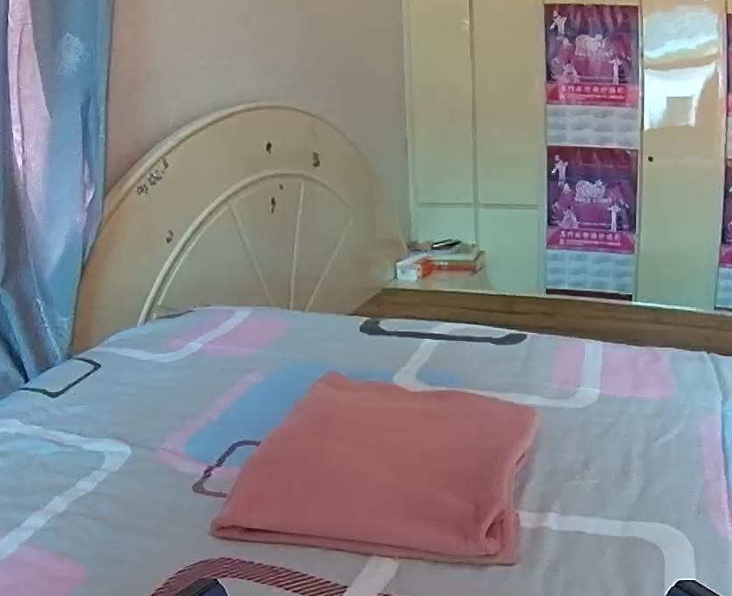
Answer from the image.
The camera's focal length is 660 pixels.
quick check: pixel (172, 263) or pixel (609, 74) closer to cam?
Pixel (172, 263)

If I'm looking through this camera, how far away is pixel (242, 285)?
1.68 m

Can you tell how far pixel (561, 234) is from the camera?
2.68 m

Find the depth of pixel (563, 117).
2.56 m

